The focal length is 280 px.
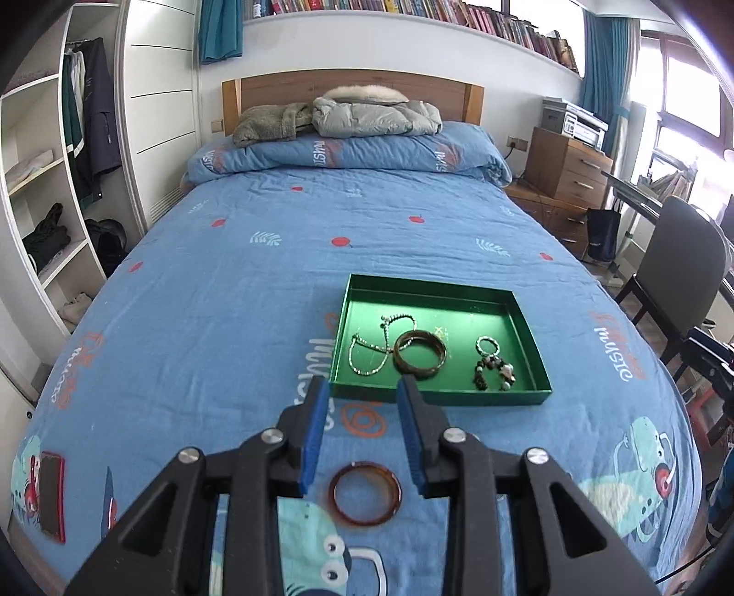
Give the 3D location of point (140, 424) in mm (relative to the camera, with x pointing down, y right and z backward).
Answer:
(162, -313, -277)

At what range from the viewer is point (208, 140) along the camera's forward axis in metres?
1.414

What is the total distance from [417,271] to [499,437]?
35.6cm

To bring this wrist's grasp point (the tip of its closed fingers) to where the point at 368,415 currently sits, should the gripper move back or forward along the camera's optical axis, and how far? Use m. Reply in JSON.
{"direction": "forward", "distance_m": 0.192}

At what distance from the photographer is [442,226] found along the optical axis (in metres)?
0.734

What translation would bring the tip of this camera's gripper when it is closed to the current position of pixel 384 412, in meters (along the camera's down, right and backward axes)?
(0.091, 0.025, -0.195)

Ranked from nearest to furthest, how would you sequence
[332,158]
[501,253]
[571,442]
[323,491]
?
[323,491]
[571,442]
[501,253]
[332,158]

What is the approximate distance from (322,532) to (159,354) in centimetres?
36.1

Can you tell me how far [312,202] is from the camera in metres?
0.810

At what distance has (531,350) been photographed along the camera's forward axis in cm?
37.7

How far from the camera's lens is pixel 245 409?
0.317 m

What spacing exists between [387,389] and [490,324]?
0.777ft

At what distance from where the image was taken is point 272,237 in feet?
2.091

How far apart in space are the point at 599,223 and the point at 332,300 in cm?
180.2

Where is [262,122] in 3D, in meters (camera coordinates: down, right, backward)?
(-0.821, -0.445, -0.980)

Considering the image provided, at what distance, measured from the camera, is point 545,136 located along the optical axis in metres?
1.309

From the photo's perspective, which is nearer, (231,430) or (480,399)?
(231,430)

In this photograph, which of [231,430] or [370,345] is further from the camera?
[370,345]

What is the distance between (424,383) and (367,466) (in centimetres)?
13.6

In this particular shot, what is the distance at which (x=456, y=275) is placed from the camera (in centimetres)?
56.2

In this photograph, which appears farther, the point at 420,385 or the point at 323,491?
the point at 420,385

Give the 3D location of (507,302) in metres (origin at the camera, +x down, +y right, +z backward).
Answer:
(-0.012, 0.267, -0.476)

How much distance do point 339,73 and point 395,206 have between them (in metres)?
1.111

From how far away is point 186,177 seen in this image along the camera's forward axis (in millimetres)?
1050

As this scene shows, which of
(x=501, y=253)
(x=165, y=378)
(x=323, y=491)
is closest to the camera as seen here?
(x=323, y=491)

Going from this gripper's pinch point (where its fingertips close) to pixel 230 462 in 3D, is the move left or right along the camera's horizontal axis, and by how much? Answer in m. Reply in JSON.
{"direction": "left", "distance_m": 0.041}

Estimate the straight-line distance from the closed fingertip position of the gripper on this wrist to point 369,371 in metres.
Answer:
0.243
